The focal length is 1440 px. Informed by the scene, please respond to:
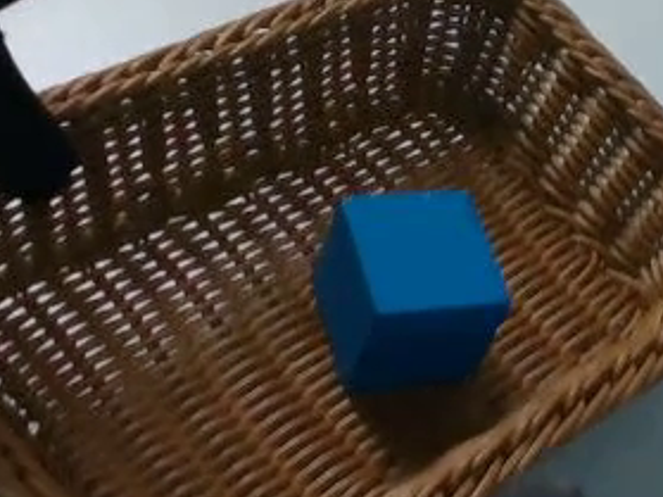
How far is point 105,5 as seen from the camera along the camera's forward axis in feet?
2.230

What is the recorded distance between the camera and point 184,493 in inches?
20.24

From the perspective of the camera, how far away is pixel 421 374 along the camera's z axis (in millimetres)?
538

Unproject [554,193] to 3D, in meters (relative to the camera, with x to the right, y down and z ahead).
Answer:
(0.094, -0.023, 0.605)

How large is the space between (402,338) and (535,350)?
0.231 feet

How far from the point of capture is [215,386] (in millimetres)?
543

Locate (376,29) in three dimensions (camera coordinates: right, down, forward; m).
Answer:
(0.019, -0.091, 0.601)

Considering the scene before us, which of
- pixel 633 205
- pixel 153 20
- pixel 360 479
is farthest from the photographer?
pixel 153 20

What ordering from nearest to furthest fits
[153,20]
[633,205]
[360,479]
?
[360,479]
[633,205]
[153,20]

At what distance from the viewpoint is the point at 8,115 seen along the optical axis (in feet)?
1.489

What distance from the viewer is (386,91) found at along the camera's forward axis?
2.048 ft

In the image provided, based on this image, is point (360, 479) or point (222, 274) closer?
point (360, 479)

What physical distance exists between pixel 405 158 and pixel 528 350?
0.360ft

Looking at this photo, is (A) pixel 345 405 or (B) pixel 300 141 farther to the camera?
(B) pixel 300 141

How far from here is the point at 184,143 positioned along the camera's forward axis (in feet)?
1.865

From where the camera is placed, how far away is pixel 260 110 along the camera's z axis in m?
0.584

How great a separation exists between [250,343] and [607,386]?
150 millimetres

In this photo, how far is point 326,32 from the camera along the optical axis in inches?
22.99

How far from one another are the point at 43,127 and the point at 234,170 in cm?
13.4

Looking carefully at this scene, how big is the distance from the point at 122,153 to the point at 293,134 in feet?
0.264

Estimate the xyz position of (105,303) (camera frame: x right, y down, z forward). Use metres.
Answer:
(-0.085, 0.021, 0.564)

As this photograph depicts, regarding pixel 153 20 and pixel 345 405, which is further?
pixel 153 20

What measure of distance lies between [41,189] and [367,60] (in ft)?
0.587
